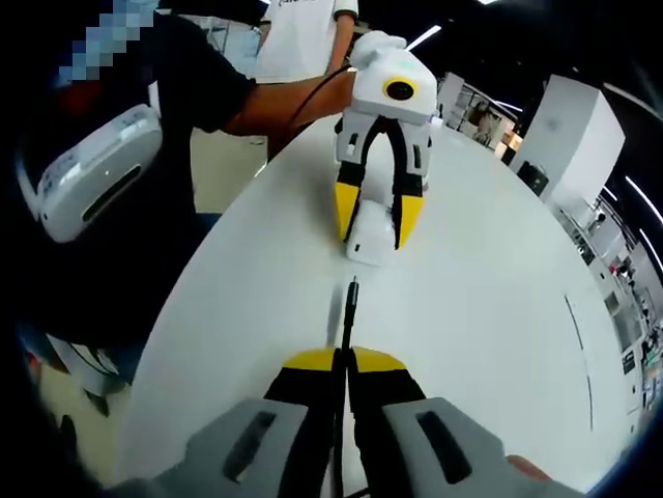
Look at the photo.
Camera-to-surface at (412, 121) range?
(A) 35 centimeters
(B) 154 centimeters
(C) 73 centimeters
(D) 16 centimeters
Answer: (D) 16 centimeters
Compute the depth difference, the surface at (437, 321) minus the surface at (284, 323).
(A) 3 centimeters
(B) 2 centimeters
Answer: (A) 3 centimeters
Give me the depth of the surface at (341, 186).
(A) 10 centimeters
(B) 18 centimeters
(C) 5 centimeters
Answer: (B) 18 centimeters
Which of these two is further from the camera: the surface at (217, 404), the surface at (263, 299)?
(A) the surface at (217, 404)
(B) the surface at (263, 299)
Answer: (B) the surface at (263, 299)
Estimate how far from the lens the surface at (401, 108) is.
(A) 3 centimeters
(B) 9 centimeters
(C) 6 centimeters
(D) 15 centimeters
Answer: (D) 15 centimeters
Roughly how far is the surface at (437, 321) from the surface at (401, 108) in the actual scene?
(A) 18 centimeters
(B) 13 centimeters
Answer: (A) 18 centimeters
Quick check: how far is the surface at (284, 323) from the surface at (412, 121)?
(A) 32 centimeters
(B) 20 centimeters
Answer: (B) 20 centimeters
